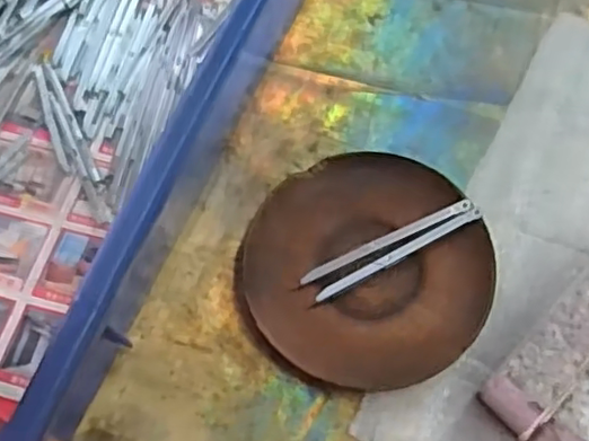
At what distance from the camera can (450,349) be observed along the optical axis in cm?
31.2

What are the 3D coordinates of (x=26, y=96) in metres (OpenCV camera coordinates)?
(-0.150, -0.070, 0.396)

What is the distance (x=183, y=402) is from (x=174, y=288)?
0.056m

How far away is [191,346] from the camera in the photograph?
1.115 ft

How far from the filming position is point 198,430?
0.325 meters

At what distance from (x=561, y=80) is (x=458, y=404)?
0.610 ft

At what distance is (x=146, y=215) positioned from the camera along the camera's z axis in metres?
0.289

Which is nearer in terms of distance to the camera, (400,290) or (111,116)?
(400,290)

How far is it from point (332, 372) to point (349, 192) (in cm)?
9.2

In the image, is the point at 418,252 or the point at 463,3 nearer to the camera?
the point at 418,252

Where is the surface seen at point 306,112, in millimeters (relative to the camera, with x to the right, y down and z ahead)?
(7, -60, 386)

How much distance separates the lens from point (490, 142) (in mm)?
368

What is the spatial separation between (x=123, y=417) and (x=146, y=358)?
0.093 feet

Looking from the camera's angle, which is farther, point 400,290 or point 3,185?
point 3,185

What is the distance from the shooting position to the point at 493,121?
0.372 meters

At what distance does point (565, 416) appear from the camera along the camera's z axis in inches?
10.03

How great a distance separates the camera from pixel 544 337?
10.53 inches

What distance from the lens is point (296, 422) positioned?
12.75 inches

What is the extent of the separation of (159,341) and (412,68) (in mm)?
201

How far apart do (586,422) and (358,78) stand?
8.56 inches

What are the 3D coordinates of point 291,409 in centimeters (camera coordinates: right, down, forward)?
(-0.1, 8.7, 32.7)
